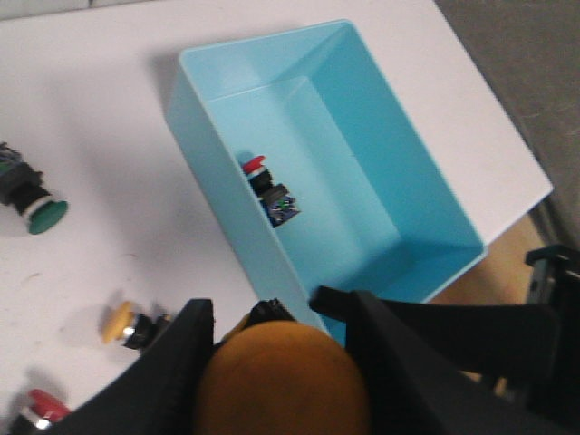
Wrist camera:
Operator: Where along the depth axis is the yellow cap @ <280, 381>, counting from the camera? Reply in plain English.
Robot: Depth: 3.4 inches.
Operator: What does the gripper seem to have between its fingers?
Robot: Something with a round orange end
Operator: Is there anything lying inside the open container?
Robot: Yes, a small part is lying inside it.
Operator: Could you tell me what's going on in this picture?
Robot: A dark gripper is over a white table with an open light-blue box and several small black parts with coloured round ends.
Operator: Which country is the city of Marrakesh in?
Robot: Marrakesh is in Morocco.
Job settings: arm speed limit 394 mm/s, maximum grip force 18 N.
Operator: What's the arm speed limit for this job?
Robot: 394 mm/s
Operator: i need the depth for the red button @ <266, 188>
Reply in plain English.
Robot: Roughly 19.8 inches.
